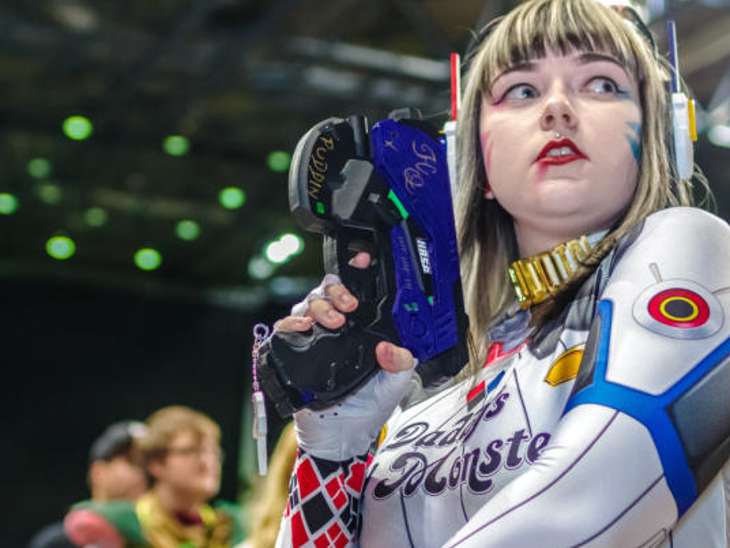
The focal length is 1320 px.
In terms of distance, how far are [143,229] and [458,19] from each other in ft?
15.4

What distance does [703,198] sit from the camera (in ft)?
5.50

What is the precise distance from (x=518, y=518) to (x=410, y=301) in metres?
0.28

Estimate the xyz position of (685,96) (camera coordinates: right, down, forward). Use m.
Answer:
(0.36, -0.20, 1.48)

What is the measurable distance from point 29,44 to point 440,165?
8182 mm

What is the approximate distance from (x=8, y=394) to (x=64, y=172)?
3.12 meters

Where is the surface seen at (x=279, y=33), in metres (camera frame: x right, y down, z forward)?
(-0.66, -1.85, 10.27)

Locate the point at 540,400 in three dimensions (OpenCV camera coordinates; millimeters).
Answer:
(173, 125, 1307)

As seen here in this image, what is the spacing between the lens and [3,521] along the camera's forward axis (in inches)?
533

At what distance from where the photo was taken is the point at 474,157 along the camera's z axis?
5.11ft

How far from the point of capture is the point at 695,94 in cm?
1152

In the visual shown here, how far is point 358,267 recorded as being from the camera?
4.42 ft

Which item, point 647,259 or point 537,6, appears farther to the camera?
point 537,6

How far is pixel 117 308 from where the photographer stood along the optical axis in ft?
48.2

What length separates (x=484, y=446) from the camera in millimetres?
1325

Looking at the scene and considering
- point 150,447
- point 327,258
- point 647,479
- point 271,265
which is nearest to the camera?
point 647,479

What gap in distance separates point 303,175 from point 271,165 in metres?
10.6

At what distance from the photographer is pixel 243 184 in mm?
12442

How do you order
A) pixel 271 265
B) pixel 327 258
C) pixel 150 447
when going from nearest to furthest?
pixel 327 258, pixel 150 447, pixel 271 265

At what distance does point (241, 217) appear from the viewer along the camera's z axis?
43.0 feet

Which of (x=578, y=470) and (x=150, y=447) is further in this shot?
(x=150, y=447)

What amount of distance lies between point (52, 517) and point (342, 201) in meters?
13.1

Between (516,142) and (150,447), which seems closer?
(516,142)
